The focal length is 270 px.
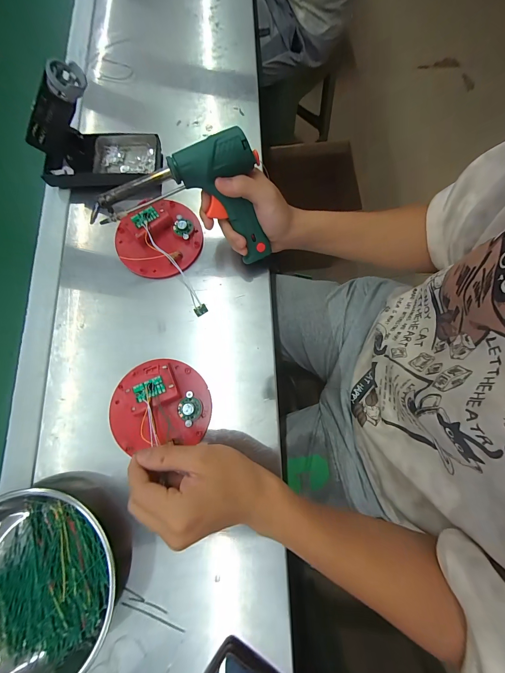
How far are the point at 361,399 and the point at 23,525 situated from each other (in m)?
0.457

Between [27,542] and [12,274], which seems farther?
[12,274]

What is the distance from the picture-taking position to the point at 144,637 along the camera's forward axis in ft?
0.940

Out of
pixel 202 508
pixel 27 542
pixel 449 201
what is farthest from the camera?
pixel 449 201

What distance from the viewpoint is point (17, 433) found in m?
0.337

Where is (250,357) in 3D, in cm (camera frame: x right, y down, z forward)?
(-0.2, 2.8, 35.6)

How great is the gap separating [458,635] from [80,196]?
677 millimetres

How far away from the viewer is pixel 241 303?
36.9cm

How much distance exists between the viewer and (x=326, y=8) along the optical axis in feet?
2.271

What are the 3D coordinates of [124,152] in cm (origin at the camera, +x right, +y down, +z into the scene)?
(-20.0, -28.6, 41.9)

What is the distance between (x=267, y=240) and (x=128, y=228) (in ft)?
0.653

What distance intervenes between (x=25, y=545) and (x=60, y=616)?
0.084 meters

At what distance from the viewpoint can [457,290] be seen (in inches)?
11.38

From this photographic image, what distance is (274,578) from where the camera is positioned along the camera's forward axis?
11.93 inches

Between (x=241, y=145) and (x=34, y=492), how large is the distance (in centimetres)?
43.3

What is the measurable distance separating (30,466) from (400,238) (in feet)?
1.821

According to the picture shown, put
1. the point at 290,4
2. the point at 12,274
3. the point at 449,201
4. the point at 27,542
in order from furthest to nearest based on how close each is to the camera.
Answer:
the point at 12,274 → the point at 290,4 → the point at 449,201 → the point at 27,542

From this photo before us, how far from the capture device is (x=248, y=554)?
1.001 feet

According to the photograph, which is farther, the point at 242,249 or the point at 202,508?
the point at 242,249

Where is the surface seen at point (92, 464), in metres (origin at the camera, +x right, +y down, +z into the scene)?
(-0.194, 0.156, 0.328)

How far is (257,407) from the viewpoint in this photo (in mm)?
347

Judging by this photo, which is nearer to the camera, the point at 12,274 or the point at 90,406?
the point at 90,406

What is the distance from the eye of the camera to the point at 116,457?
0.327m
